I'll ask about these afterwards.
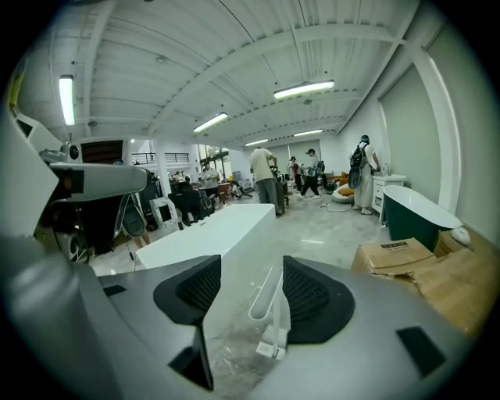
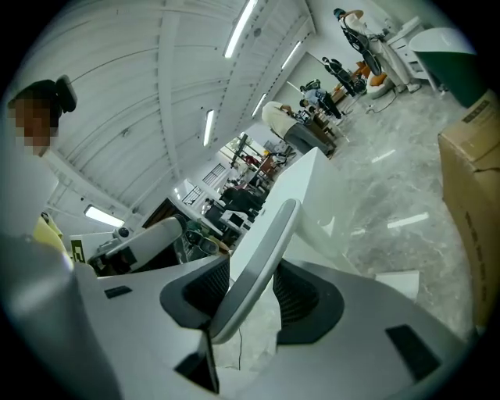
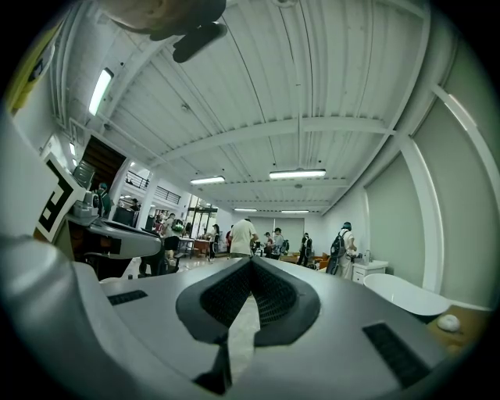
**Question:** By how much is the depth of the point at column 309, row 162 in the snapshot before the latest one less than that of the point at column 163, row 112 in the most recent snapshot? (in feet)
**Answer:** 1.6 ft

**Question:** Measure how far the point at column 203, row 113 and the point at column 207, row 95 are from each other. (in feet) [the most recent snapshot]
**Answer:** 1.1 ft

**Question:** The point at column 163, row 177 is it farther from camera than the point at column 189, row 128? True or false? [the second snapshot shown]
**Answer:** True

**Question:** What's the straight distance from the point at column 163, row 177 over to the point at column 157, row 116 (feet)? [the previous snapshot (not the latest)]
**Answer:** 6.3 ft

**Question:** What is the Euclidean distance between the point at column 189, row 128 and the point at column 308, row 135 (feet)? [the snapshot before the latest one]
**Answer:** 9.1 ft

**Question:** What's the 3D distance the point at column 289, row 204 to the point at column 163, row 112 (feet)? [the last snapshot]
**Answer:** 15.8 ft

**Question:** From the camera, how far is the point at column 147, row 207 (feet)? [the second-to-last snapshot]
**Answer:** 9.2 ft

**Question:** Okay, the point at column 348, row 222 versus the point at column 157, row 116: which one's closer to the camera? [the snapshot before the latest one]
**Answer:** The point at column 348, row 222

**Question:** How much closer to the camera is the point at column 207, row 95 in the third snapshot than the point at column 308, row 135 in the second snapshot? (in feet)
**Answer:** 1.3 ft

